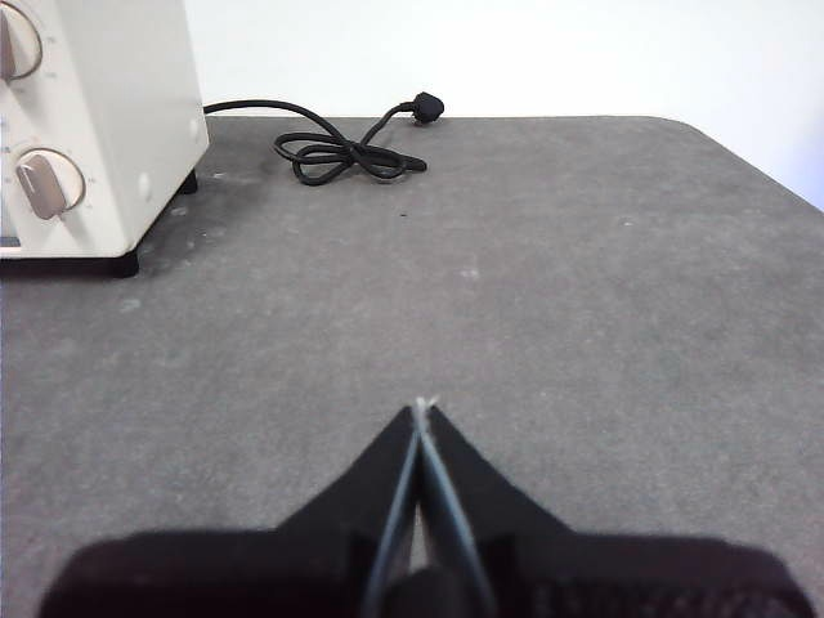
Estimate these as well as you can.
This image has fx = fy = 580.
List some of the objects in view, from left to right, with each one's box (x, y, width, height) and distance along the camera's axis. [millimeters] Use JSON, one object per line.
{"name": "white toaster oven", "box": [0, 0, 209, 260], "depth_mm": 330}
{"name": "black power cord", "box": [203, 93, 241, 92], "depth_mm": 559}

